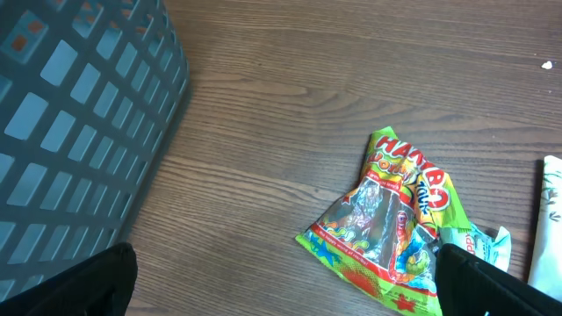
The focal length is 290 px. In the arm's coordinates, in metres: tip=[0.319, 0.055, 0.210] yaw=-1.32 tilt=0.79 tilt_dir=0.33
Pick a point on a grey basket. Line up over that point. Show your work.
Grey basket: pixel (94, 71)
Spot straight below the gripper: (297, 259)
Offset right in the image ≈ -0.137 m
Offset up in the image ≈ 0.122 m
Image right, in the arm's axes = (cos(yaw), sin(yaw)) = (cos(-1.32), sin(-1.32)) = (0.248, -0.969)
Image up, in the arm's axes = (-sin(yaw), cos(yaw)) = (0.969, 0.248)
Move = offset right × image right + offset up × image up = -0.137 × (0.248, -0.969) + 0.122 × (0.969, 0.248) = (0.084, 0.163) m
New position = tip + move = (0.319, 0.055) + (0.084, 0.163) = (0.403, 0.218) m
Distance to move = √(0.084² + 0.163²) = 0.183 m
Lined up to begin with (within 0.02 m)? 0.183 ≥ 0.02, so no
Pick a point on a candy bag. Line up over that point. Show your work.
Candy bag: pixel (371, 238)
Spot straight below the gripper: (297, 259)
Offset right in the image ≈ 0.070 m
Offset up in the image ≈ 0.019 m
Image right, in the arm's axes = (cos(yaw), sin(yaw)) = (cos(-1.32), sin(-1.32)) = (0.248, -0.969)
Image up, in the arm's axes = (-sin(yaw), cos(yaw)) = (0.969, 0.248)
Move = offset right × image right + offset up × image up = 0.070 × (0.248, -0.969) + 0.019 × (0.969, 0.248) = (0.036, -0.063) m
New position = tip + move = (0.319, 0.055) + (0.036, -0.063) = (0.355, -0.008) m
Distance to move = √(0.036² + (-0.063)²) = 0.073 m
Lined up to begin with (within 0.02 m)? 0.073 ≥ 0.02, so no
